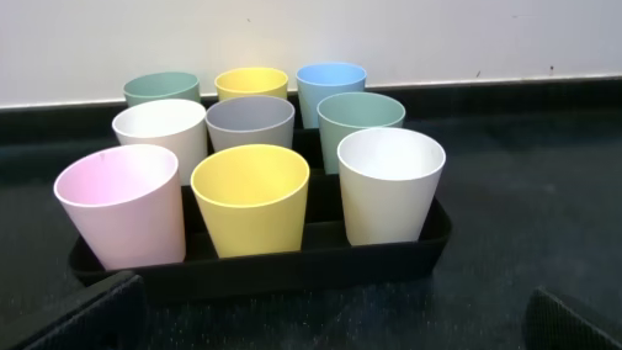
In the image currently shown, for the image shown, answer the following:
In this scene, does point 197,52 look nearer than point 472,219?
No

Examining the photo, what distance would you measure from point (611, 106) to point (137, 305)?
25.19 inches

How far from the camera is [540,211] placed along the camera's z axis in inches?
14.17

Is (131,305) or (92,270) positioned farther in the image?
(92,270)

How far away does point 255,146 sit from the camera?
0.29 metres

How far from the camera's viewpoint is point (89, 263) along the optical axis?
0.27 m

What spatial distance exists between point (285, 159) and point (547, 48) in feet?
1.32

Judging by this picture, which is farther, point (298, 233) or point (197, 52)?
point (197, 52)

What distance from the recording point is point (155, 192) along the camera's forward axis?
247mm

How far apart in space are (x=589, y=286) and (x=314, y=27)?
35.5 centimetres

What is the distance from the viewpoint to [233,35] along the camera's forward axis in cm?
44.2

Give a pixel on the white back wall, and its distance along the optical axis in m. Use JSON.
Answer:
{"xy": [423, 9], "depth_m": 0.452}

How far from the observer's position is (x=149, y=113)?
0.36 metres

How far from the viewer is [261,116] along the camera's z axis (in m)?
0.36

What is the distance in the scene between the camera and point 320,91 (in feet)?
1.32

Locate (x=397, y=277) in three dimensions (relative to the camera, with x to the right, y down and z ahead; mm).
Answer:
(63, 75, 288)

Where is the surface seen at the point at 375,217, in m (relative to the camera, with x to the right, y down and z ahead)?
(0.043, 0.029, 0.269)

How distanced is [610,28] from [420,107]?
0.837 ft
